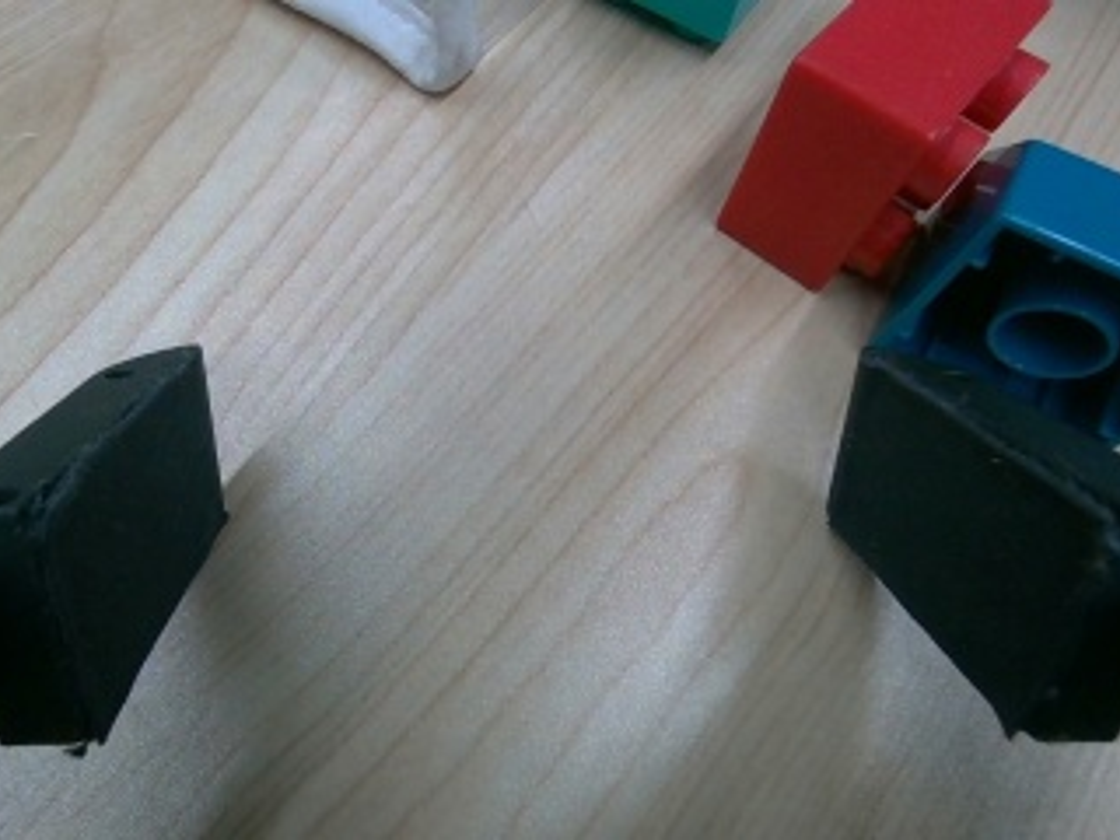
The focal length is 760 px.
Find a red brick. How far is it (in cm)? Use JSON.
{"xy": [873, 145], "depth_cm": 9.0}
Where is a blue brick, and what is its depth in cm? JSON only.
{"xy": [1069, 295], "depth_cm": 8.1}
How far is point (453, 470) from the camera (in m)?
0.102
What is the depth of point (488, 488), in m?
0.101
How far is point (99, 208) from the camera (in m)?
0.119
